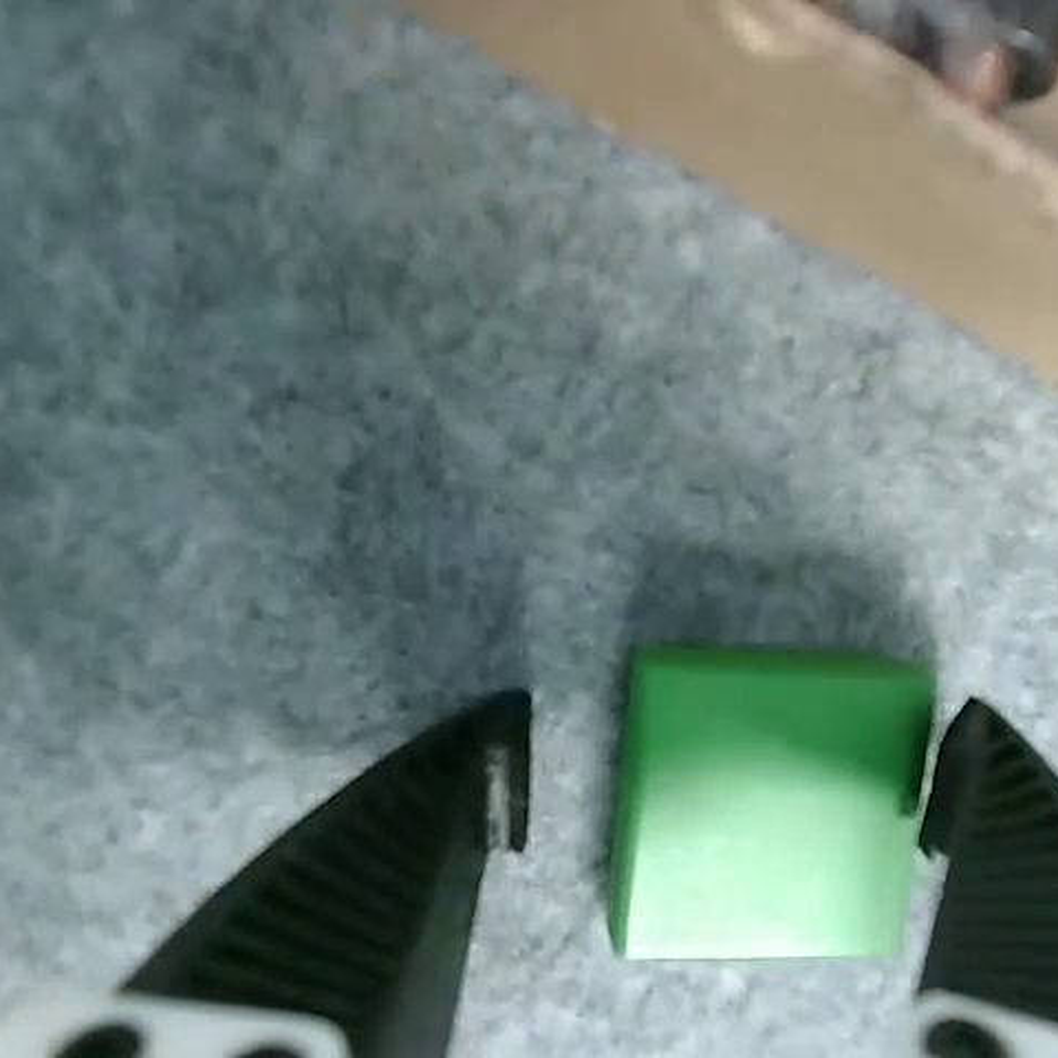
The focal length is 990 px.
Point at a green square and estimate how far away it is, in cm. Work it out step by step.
Position in the image: (774, 761)
Edge pixels: (763, 958), (780, 650)
Apparent span = √((780 - 763)² + (958 - 650)²) = 308 px
Actual span ≈ 4.3 cm
Distance = focal length · actual span / apparent span = 990 · 4.3 / 308 = 13.8 cm
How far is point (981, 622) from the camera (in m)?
0.151
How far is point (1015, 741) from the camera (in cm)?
11.6
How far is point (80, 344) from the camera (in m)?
0.135
